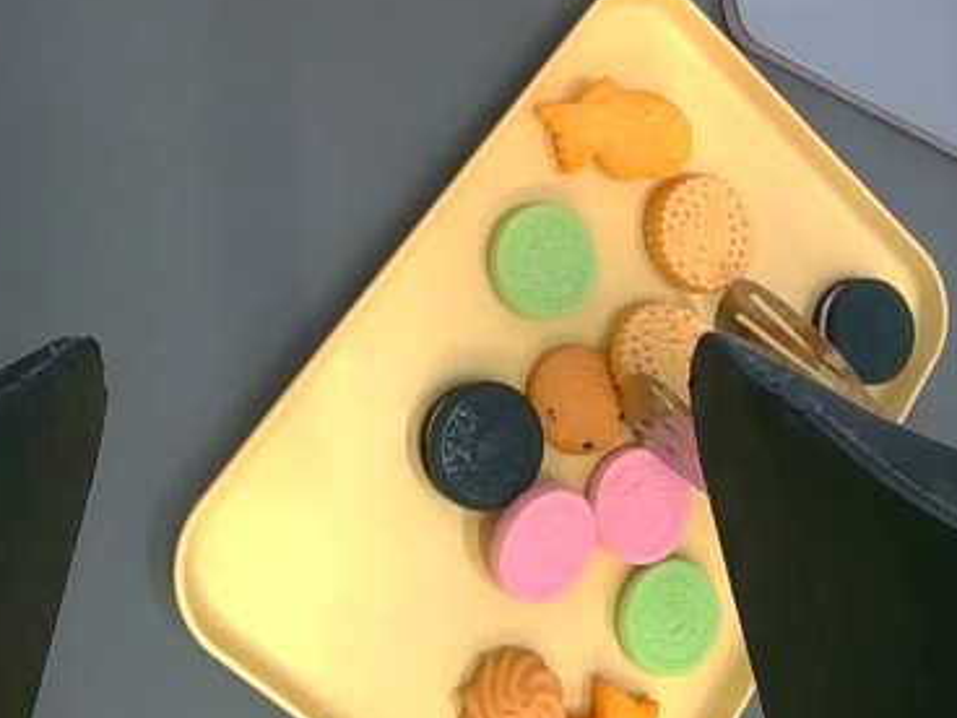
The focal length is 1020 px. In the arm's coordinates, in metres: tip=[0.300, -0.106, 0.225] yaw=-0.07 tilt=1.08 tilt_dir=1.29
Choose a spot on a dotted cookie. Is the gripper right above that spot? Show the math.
Dotted cookie: pixel (661, 344)
Where the gripper would land: (176, 385)
Offset right in the picture: about 0.182 m
Offset up in the picture: about 0.018 m
Picture right, in the arm's axes = (cos(yaw), sin(yaw)) = (cos(-0.07), sin(-0.07)) = (0.998, -0.070)
Picture up, in the arm's axes = (-sin(yaw), cos(yaw)) = (0.070, 0.998)
Move = offset right * picture right + offset up * picture up = 0.182 * (0.998, -0.070) + 0.018 * (0.070, 0.998) = (0.183, 0.005) m
Target = tip + move = (0.300, -0.106) + (0.183, 0.005) = (0.483, -0.101) m
Distance to move = sqrt(0.183^2 + 0.005^2) = 0.183 m
Lined up (within 0.02 m)? 0.183 >= 0.02, so no
